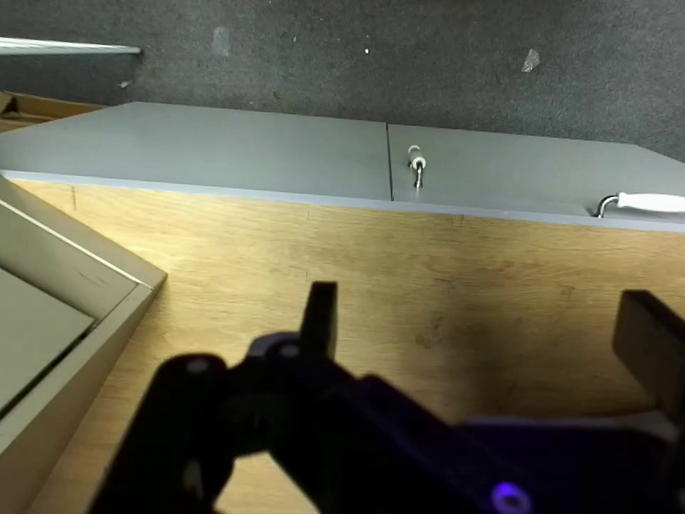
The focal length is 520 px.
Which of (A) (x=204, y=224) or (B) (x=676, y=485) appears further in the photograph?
(A) (x=204, y=224)

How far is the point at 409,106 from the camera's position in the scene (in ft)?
3.771

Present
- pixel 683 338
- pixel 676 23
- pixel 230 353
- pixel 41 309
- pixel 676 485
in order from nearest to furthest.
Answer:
pixel 676 485 → pixel 683 338 → pixel 41 309 → pixel 230 353 → pixel 676 23

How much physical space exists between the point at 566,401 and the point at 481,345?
11.5cm

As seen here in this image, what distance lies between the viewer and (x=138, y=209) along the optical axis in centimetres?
47.8

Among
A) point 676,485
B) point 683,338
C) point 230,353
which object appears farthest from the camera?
point 230,353

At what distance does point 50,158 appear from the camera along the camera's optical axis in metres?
0.539

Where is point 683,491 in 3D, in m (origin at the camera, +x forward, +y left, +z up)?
(0.070, -0.047, -0.032)

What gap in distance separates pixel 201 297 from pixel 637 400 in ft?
1.497

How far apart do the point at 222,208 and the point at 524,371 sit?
1.104 ft

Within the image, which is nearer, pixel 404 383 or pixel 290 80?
pixel 404 383

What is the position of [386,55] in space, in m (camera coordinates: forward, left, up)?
(1.114, -0.094, 0.430)

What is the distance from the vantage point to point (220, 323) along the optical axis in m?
0.516

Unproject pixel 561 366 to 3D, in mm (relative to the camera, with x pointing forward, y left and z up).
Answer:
(520, -222, -111)

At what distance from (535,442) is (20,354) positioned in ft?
1.152

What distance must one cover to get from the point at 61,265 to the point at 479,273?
14.19 inches

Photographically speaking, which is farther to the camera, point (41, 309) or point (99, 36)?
point (99, 36)

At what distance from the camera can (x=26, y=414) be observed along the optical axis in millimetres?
315

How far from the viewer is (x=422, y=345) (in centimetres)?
51.7

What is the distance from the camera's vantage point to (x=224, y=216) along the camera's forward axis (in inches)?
18.71

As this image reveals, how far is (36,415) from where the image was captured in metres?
0.319

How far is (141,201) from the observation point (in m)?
0.474

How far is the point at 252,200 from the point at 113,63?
882 millimetres
